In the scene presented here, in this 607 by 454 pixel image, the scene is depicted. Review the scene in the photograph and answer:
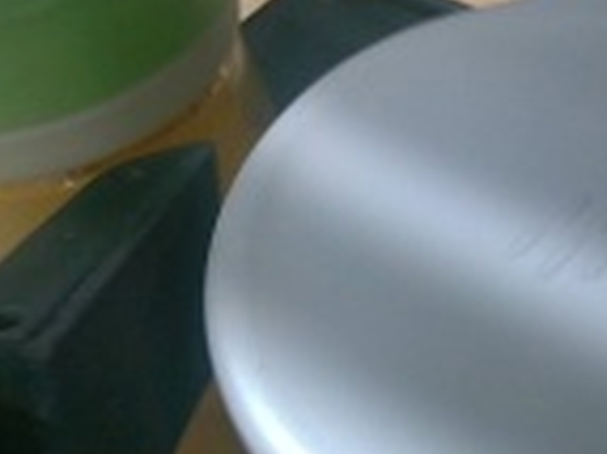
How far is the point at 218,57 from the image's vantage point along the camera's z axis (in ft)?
0.448

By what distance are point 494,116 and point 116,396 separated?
42mm

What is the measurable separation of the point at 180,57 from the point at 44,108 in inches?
0.73

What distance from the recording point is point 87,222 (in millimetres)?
85

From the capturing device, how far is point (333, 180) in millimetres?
86

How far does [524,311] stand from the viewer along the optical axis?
0.248ft

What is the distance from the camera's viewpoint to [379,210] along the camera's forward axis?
8.5 cm

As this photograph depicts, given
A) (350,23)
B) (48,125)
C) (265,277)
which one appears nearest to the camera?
(265,277)

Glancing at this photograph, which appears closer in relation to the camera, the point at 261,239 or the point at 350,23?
the point at 261,239

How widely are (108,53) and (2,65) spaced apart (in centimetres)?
1.2

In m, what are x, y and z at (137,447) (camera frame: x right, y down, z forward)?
(-0.013, 0.018, 0.085)

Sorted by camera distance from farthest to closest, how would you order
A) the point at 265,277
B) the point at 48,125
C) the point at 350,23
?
1. the point at 350,23
2. the point at 48,125
3. the point at 265,277

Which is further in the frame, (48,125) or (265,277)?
(48,125)

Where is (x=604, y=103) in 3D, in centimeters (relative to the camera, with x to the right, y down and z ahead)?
(3.0, -1.2, 8.8)

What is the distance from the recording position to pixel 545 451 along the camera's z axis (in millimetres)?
68

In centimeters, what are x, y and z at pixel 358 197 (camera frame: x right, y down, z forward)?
(0.5, -0.3, 8.6)

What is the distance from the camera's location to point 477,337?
7.5 cm

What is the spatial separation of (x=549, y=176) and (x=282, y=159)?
0.082ft

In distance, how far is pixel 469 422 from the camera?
0.071 metres

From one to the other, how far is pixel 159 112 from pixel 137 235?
5.2 cm

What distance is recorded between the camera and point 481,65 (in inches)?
3.72

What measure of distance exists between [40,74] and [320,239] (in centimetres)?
5.7
